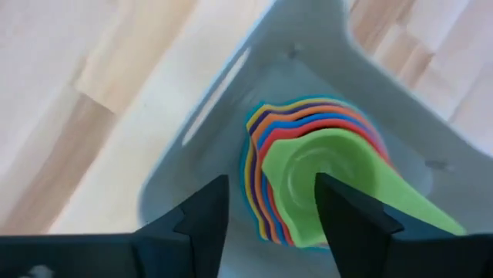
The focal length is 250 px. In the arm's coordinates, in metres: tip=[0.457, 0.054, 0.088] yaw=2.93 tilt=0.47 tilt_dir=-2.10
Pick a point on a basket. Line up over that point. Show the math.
Basket: at (185, 170)
Going straight down, the gripper lands at: (261, 181)
Error right in the image ~ -0.044 m
Error up in the image ~ 0.006 m
Image right, in the arm's axes = (cos(yaw), sin(yaw)) = (cos(2.93), sin(2.93)) = (-0.978, 0.210)
Image up, in the arm's axes = (-sin(yaw), cos(yaw)) = (-0.210, -0.978)
Move = error right * image right + error up * image up = -0.044 * (-0.978, 0.210) + 0.006 * (-0.210, -0.978) = (0.042, -0.015) m
New position = tip + move = (0.457, 0.054) + (0.042, -0.015) = (0.499, 0.039) m
Distance to move = sqrt(0.042**2 + (-0.015)**2) = 0.045 m
Already lined up (within 0.02 m)? 0.045 >= 0.02, so no
